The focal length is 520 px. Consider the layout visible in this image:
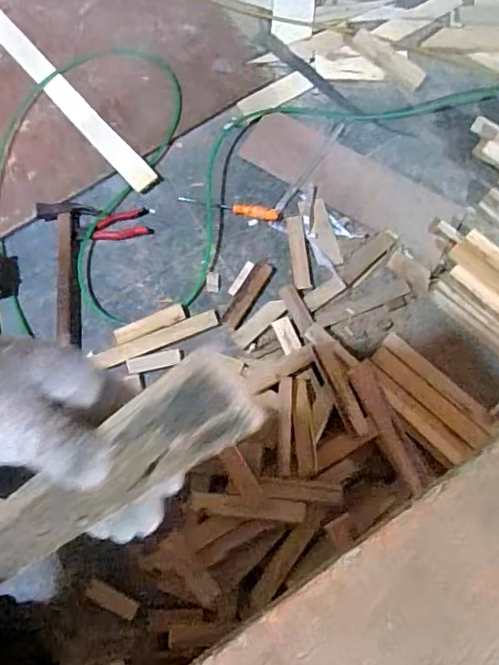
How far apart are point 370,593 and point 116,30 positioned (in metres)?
1.47

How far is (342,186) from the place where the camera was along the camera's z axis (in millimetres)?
1187

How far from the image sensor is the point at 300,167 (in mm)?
1200

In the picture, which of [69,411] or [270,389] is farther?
[270,389]

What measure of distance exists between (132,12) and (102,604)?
140.7cm

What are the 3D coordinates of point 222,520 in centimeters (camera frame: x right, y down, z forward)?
(-5.1, 34.6, 96.8)

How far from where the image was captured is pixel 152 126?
1256 mm

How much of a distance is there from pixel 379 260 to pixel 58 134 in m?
0.82

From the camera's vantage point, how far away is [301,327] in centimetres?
110.2

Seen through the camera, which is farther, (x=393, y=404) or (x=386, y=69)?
(x=386, y=69)

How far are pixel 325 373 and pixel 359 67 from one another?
0.76 metres

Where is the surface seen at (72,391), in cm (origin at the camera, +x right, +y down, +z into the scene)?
(-9.3, 3.1, 27.2)

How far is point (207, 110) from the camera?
1.24 meters

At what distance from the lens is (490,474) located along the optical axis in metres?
0.28

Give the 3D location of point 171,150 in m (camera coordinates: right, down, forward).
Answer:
(-0.188, -0.441, 1.239)

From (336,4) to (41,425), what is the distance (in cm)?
140.0

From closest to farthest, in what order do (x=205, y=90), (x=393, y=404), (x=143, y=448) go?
(x=143, y=448) → (x=393, y=404) → (x=205, y=90)

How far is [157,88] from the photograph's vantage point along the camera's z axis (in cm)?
129.6

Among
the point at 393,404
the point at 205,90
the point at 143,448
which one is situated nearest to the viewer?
the point at 143,448

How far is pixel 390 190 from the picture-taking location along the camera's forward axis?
118.4 cm

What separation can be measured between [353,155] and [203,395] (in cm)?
110.8

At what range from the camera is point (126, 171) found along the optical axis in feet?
4.03

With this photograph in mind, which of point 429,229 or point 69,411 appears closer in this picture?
point 69,411
